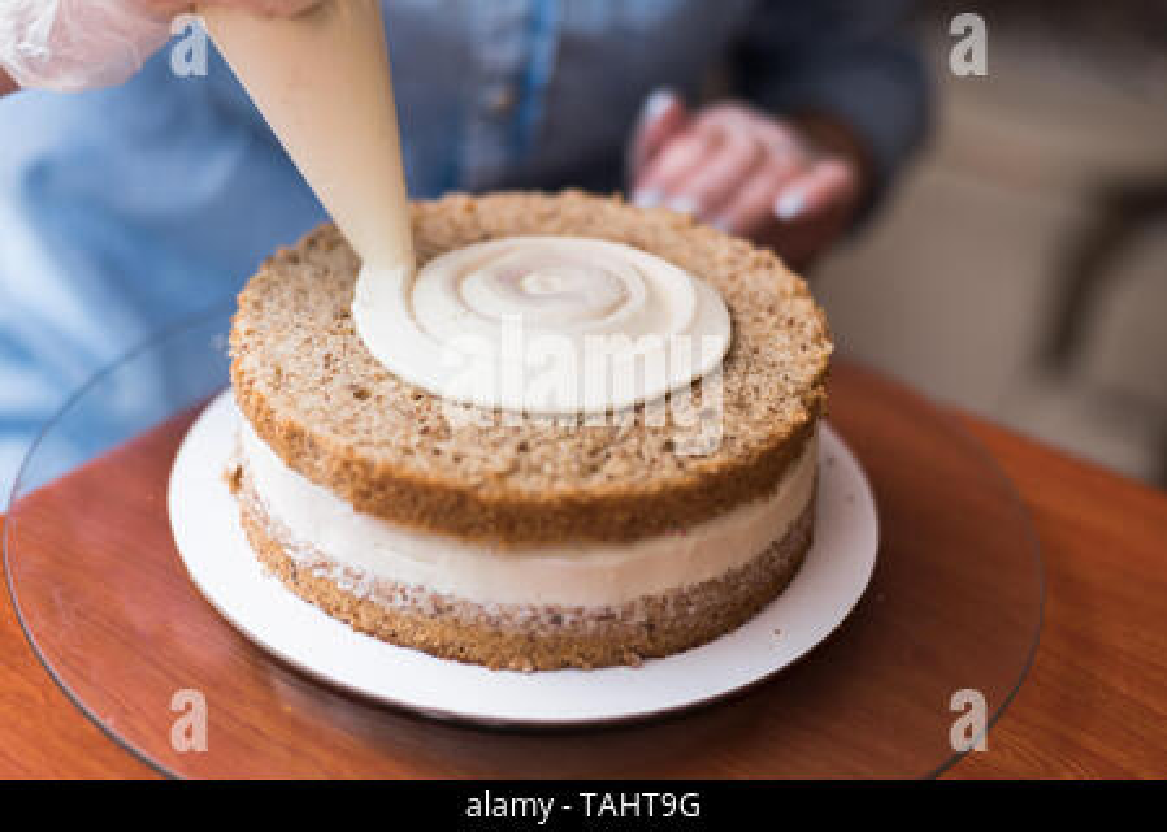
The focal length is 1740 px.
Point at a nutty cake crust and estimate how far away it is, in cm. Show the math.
Position in the image: (528, 458)
Edges: (232, 380), (825, 396)
Apparent size = √((825 − 232)² + (396 − 380)²) = 593 px
Actual size ≈ 17.7 cm
Distance = focal length × actual size ÷ apparent size = 1740 × 17.7 ÷ 593 = 51.9 cm
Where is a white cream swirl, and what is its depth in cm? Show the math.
Position in the image: (544, 326)
Edges: (354, 318), (729, 331)
Apparent size = √((729 − 354)² + (331 − 318)²) = 375 px
Actual size ≈ 11.8 cm
Distance = focal length × actual size ÷ apparent size = 1740 × 11.8 ÷ 375 = 54.8 cm
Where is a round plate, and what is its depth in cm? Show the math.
Position in the image: (513, 690)
Edges: (201, 591), (840, 622)
Apparent size = √((840 − 201)² + (622 − 591)²) = 640 px
Actual size ≈ 19.4 cm
Distance = focal length × actual size ÷ apparent size = 1740 × 19.4 ÷ 640 = 52.7 cm
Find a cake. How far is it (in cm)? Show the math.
Position in the image: (526, 484)
Edges: (240, 448), (812, 474)
Apparent size = √((812 − 240)² + (474 − 448)²) = 573 px
Actual size ≈ 17.1 cm
Distance = focal length × actual size ÷ apparent size = 1740 × 17.1 ÷ 573 = 51.9 cm
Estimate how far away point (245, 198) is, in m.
0.753
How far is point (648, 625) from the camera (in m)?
0.524
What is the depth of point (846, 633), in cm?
55.0
